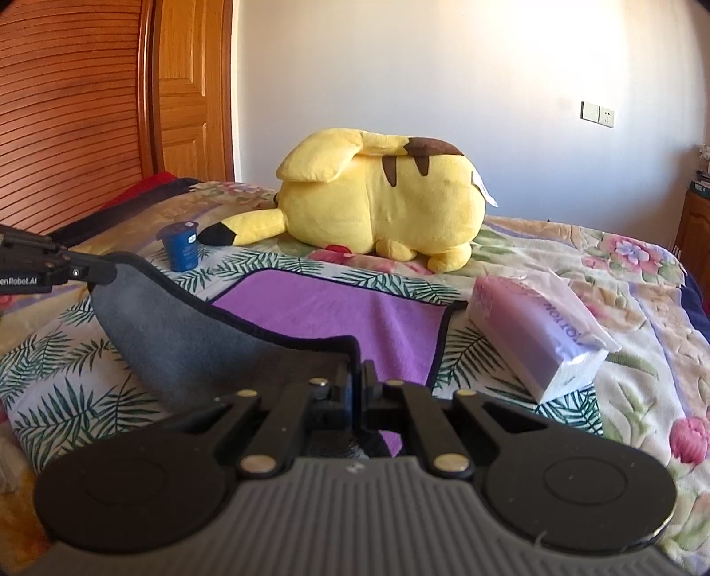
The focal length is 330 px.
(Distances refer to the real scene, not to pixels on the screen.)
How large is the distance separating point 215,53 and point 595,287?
1923mm

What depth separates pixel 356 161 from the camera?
1.741 feet

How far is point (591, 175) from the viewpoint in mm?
1106

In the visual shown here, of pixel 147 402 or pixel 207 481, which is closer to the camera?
pixel 207 481

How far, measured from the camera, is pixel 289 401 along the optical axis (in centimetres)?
8.2

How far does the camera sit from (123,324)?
0.197 metres

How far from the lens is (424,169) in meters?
0.494

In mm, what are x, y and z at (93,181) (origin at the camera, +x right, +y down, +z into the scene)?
(-668, -277, 602)

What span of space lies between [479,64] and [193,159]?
4.688ft

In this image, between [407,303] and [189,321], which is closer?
[189,321]

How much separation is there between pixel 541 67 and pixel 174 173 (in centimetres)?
173.5

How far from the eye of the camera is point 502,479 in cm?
4.8

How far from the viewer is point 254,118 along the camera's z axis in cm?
158.4

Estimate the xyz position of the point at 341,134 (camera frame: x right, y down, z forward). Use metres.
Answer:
(-0.026, -0.270, 0.523)

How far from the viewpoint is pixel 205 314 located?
0.175 m

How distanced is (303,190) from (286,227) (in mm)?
76

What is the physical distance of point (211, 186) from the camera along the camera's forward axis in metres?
0.864

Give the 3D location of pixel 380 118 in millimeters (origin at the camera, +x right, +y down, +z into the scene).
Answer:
(111, -794, 1371)

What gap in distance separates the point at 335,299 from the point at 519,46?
4.575ft

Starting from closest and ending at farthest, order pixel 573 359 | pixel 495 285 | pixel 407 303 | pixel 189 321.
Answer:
pixel 189 321 → pixel 573 359 → pixel 495 285 → pixel 407 303

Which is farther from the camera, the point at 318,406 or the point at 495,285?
the point at 495,285

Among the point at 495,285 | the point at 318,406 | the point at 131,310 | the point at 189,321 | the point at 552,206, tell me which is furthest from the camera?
the point at 552,206

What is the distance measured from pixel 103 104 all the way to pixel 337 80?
110.7 centimetres
